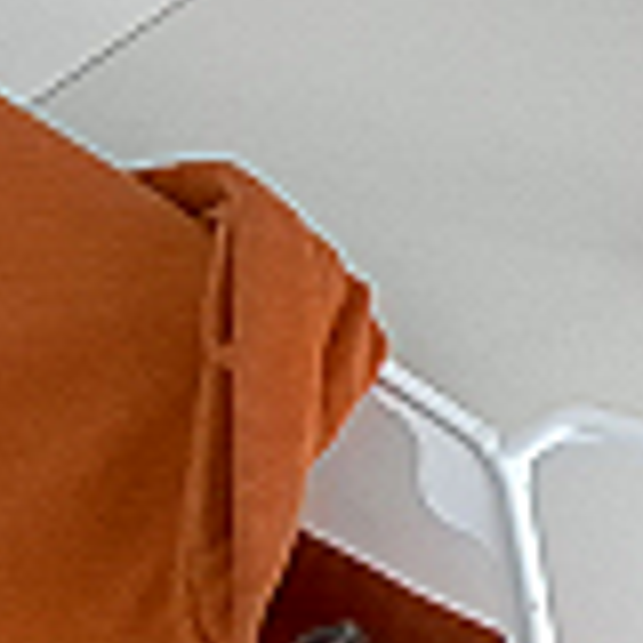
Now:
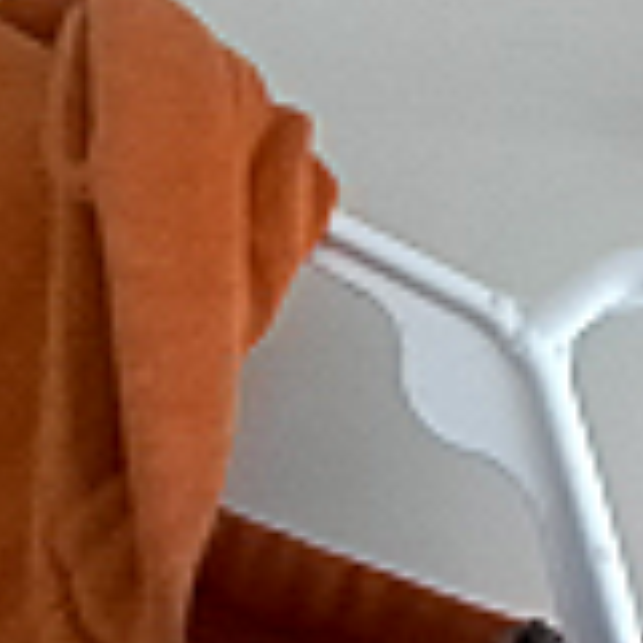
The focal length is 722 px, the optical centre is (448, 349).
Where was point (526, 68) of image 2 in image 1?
[566, 195]
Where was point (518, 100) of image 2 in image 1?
[556, 222]
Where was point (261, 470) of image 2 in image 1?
[322, 502]
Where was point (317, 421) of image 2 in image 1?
[369, 469]
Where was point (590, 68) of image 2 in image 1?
[619, 201]
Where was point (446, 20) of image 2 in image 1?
[505, 145]
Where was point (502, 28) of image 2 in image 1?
[550, 157]
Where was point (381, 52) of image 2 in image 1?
[449, 167]
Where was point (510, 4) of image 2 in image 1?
[559, 136]
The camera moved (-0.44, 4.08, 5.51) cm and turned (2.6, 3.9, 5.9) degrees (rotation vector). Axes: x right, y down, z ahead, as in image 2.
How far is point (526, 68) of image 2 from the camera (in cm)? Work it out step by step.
Match in image 1: (566, 195)
Lens distortion: small
Without the rotation = (566, 195) rotated by (-2.6, -3.9, -5.9) degrees = (501, 221)
Disparity in y = 221 - 68 = 153 px
Pixels from centre = 221 - 349 = -128 px
Depth = (focal length · move down - pixels from centre · move ahead) / disparity = (722 · 4.08 - (-128) · 5.51) / 153 = (2945.76 - (-705.28)) / 153 = 3651.04 / 153 = 23.9 cm
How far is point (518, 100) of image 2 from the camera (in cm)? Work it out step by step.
Match in image 1: (556, 222)
Lens distortion: small
Without the rotation = (556, 222) rotated by (-2.6, -3.9, -5.9) degrees = (494, 249)
Disparity in y = 249 - 100 = 149 px
Pixels from centre = 249 - 349 = -100 px
Depth = (focal length · move down - pixels from centre · move ahead) / disparity = (722 · 4.08 - (-100) · 5.51) / 149 = (2945.76 - (-551)) / 149 = 3496.76 / 149 = 23.5 cm
